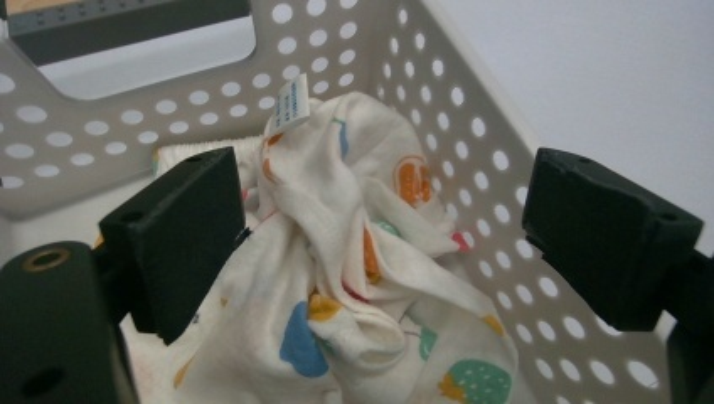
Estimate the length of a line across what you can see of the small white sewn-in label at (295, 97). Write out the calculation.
Physical span ≈ 2.3 cm
Edges: (285, 129), (303, 75)
Span in the image = sqrt((303 - 285)^2 + (129 - 75)^2) = 57 px
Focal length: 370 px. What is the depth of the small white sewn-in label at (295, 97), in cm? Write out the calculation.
Distance from the camera = focal length * physical span / span in the image = 370 * 2.3 / 57 = 14.9 cm
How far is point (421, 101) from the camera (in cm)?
15.9
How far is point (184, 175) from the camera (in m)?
0.083
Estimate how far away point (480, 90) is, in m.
0.124
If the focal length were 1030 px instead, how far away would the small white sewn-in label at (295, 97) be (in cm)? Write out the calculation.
Distance from the camera = focal length * physical span / span in the image = 1030 * 2.3 / 57 = 41.6 cm
